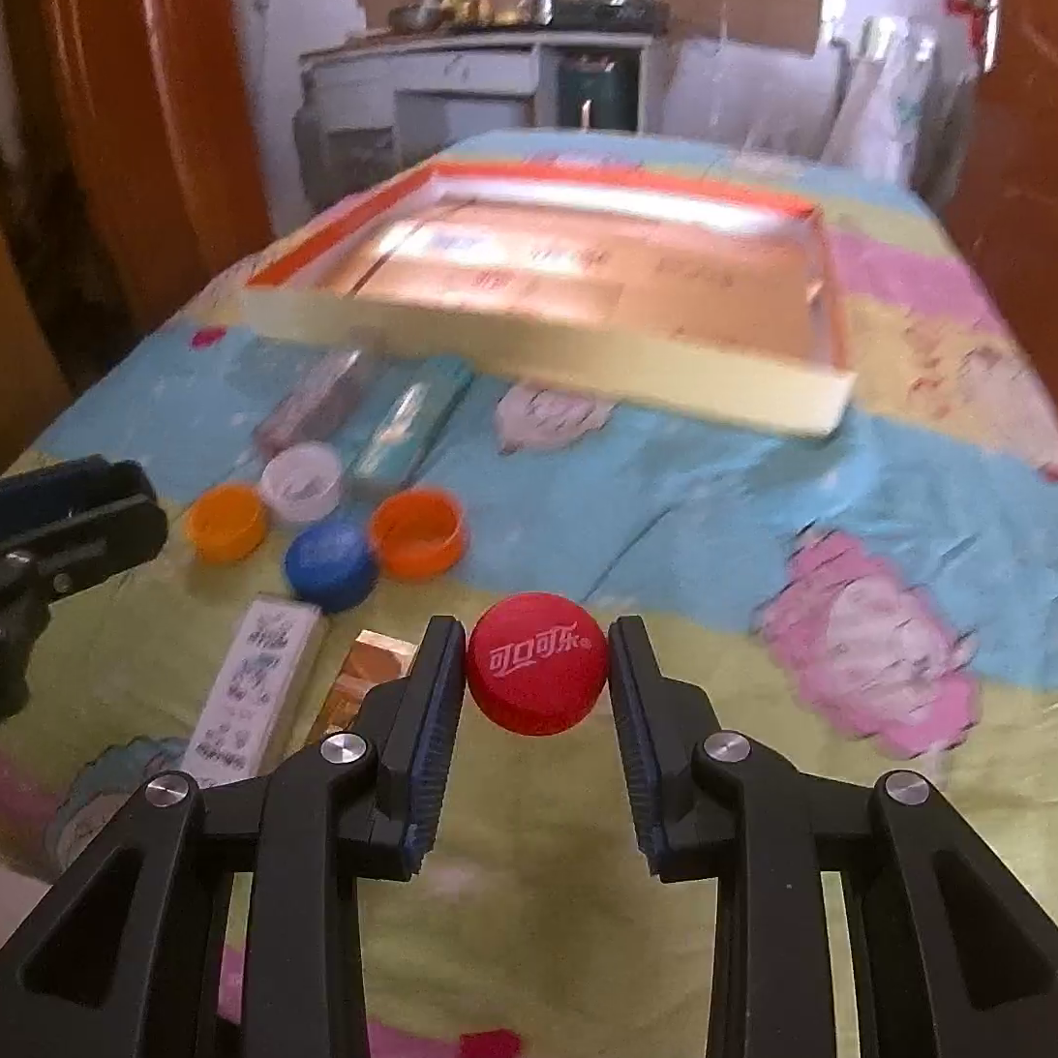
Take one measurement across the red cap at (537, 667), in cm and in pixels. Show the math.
Physical size ≈ 2.9 cm
Opposite edges: (537, 592), (537, 736)
Size in the image = 736 - 592 = 144 px
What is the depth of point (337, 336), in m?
0.28
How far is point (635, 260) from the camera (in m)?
0.33
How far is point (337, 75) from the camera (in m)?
1.62
